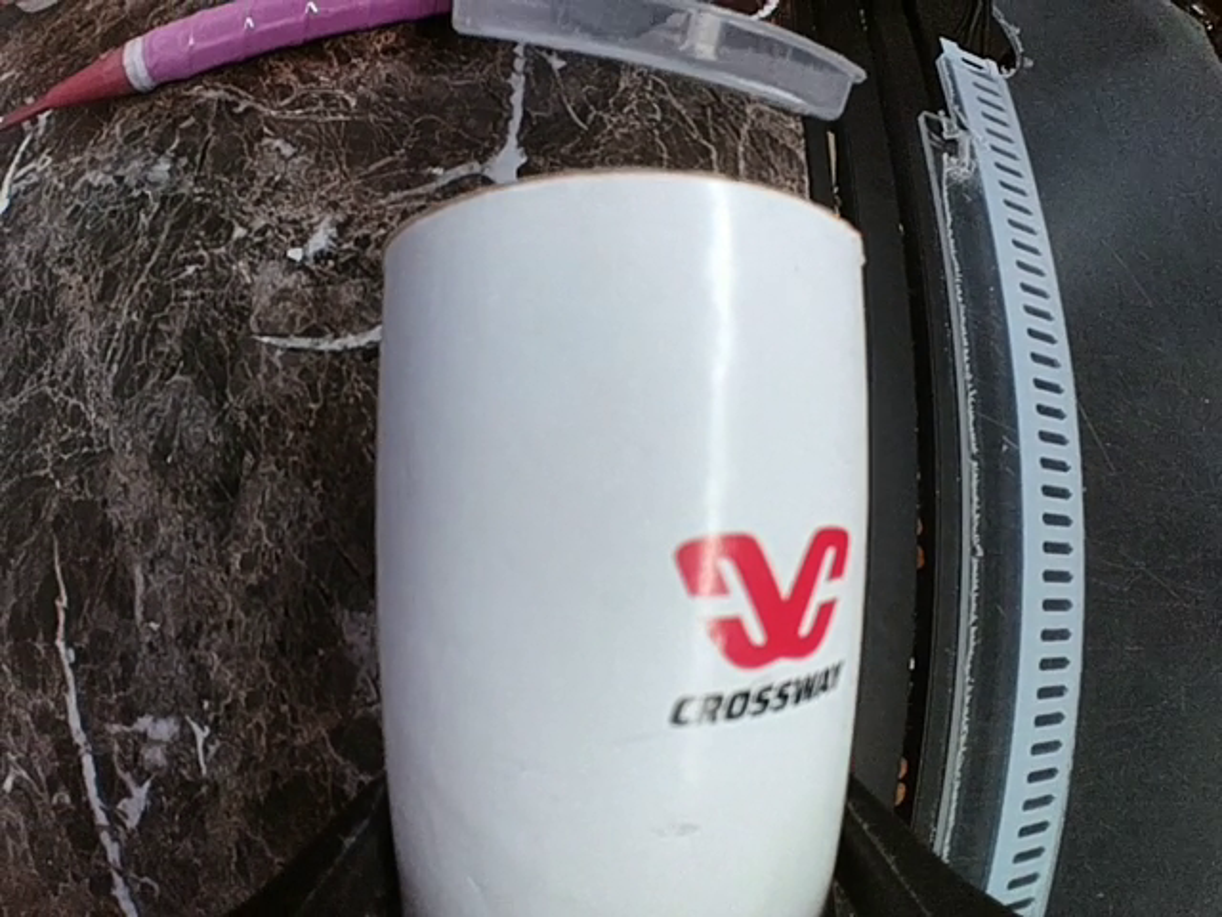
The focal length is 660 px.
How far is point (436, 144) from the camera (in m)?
0.207
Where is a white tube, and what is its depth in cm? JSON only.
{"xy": [619, 556], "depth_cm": 5.4}
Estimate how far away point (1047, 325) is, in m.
0.227
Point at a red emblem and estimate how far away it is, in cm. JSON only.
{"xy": [758, 597], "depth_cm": 5.6}
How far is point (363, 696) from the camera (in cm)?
16.8
